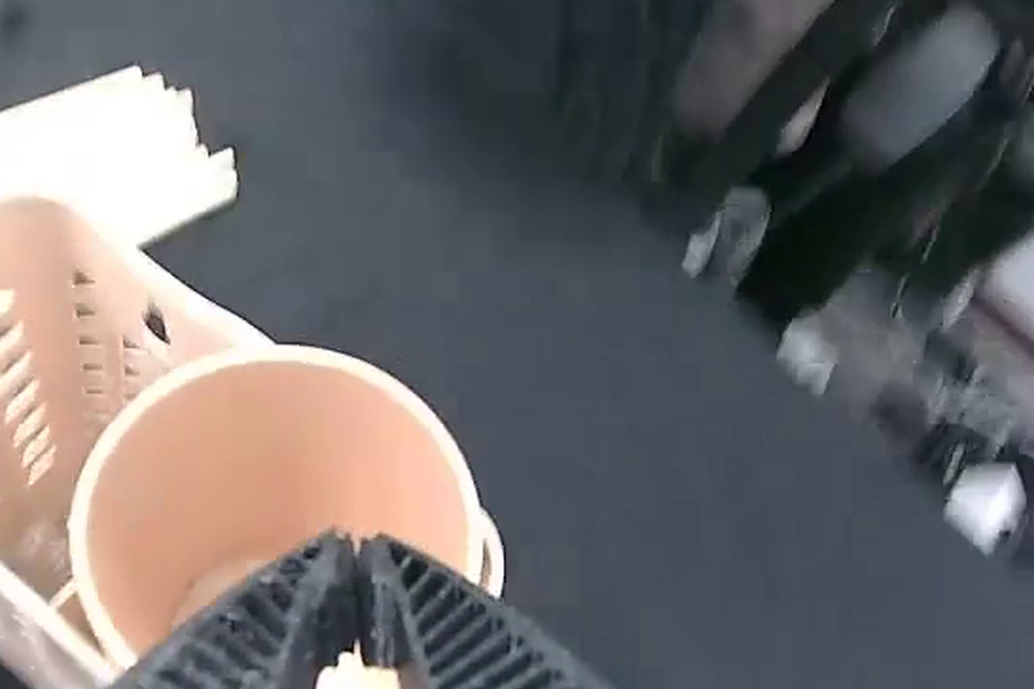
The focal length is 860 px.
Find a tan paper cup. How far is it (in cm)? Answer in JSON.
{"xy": [262, 447], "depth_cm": 22.1}
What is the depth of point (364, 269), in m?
0.41
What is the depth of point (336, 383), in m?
0.20
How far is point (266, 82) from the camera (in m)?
0.45
